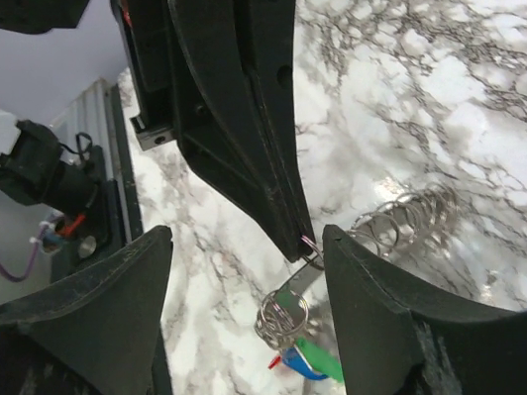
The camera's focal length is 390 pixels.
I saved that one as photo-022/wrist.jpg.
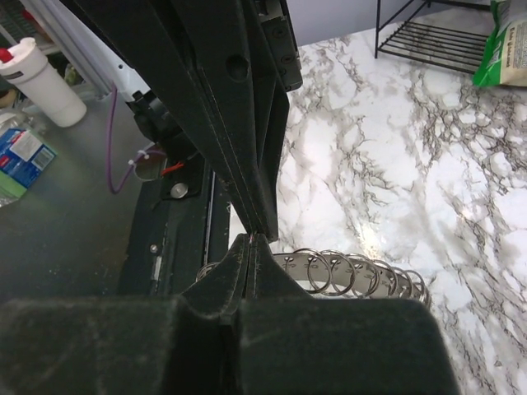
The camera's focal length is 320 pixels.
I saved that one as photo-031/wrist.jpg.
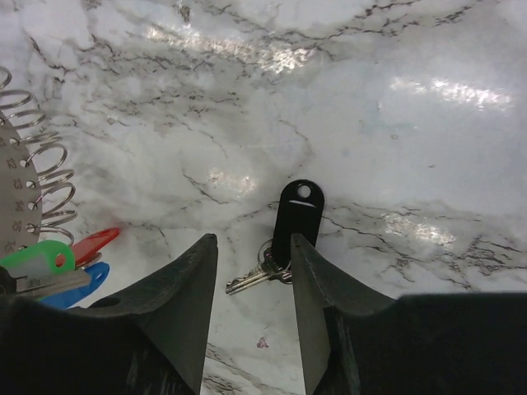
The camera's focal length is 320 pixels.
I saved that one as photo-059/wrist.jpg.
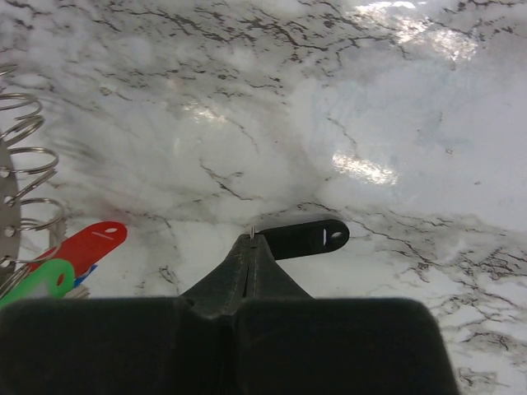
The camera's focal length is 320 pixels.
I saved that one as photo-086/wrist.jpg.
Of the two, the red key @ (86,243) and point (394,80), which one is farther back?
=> the red key @ (86,243)
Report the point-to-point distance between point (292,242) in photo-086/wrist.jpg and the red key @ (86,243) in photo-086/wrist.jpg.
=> 9.8 cm
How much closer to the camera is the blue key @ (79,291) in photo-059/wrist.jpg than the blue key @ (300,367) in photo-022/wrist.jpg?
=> 13.2 cm
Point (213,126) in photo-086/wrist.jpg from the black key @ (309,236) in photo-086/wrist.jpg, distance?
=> 6.9 cm
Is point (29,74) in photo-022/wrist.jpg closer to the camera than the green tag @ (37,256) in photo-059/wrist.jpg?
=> no
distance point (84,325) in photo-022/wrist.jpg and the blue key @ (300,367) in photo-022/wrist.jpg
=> 24.3 cm
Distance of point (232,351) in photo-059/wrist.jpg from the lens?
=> 20.2 cm
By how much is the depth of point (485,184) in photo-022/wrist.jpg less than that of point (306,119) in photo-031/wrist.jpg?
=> 25.5 cm
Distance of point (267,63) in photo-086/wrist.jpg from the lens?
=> 12.5 cm
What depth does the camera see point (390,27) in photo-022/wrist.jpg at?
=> 41.2 cm
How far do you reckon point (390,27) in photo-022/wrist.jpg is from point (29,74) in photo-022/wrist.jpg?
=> 62.6 cm
